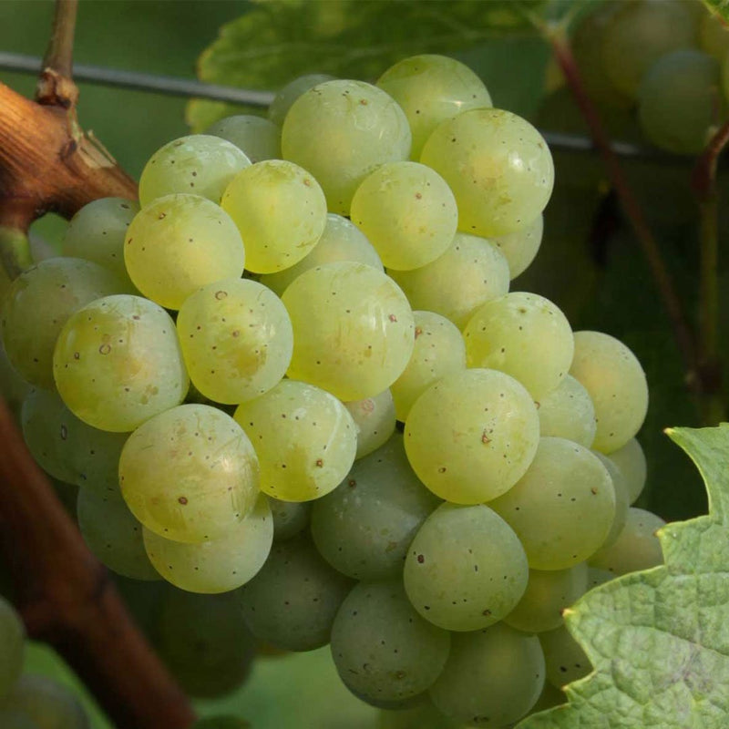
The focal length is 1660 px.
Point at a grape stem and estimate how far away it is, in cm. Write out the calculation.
Position in the image: (630, 209)
Endpoints: (553, 28), (703, 386)
Apparent size = √((703 − 553)² + (386 − 28)²) = 388 px
True size ≈ 5.3 cm
Distance = focal length × true size ÷ apparent size = 1660 × 5.3 ÷ 388 = 22.7 cm
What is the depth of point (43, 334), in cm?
16.0
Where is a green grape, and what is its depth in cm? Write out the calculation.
Position in the image: (372, 515)
Endpoints: (341, 571), (401, 436)
Apparent size = √((401 − 341)² + (571 − 436)²) = 148 px
True size ≈ 1.5 cm
Distance = focal length × true size ÷ apparent size = 1660 × 1.5 ÷ 148 = 16.8 cm
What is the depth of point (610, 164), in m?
0.227
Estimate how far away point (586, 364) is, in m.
0.176
